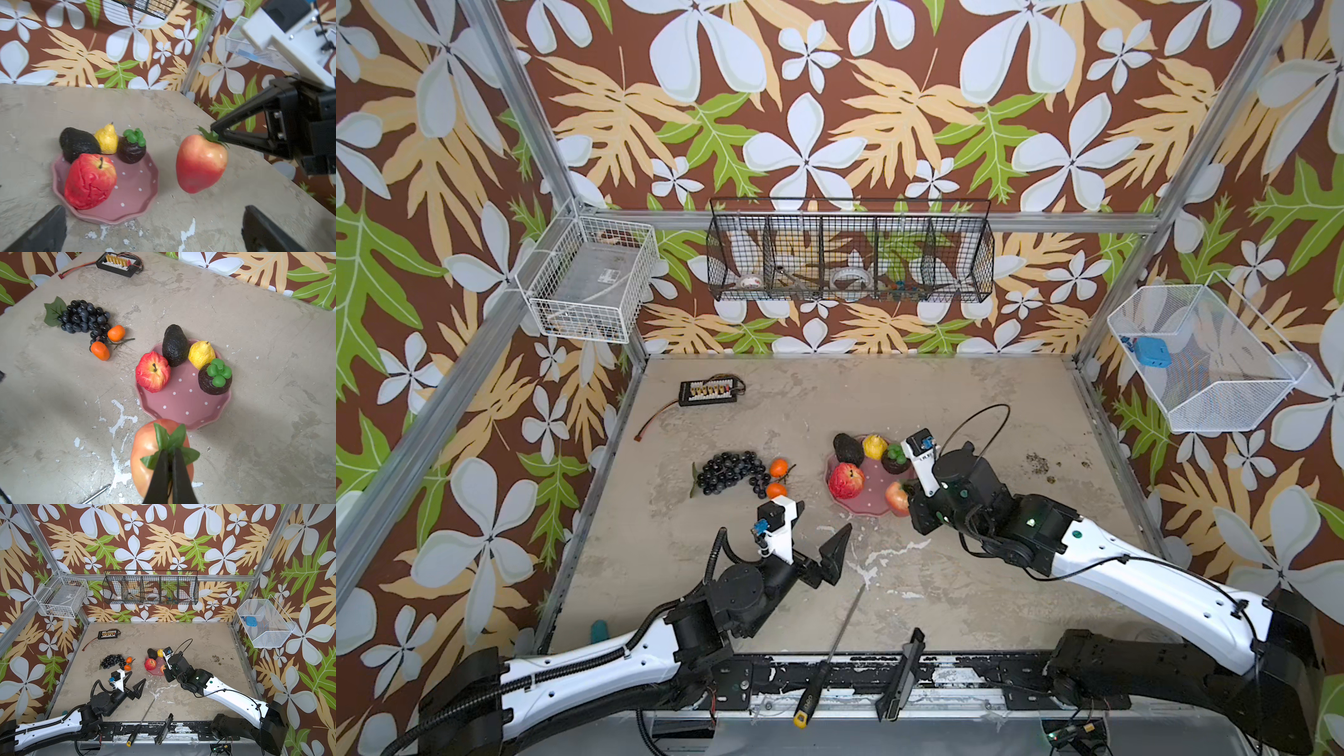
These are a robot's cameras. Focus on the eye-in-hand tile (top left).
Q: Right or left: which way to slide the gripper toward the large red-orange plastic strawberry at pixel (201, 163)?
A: Right.
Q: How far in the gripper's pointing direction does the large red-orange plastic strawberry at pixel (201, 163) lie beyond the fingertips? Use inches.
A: 4.0 inches.
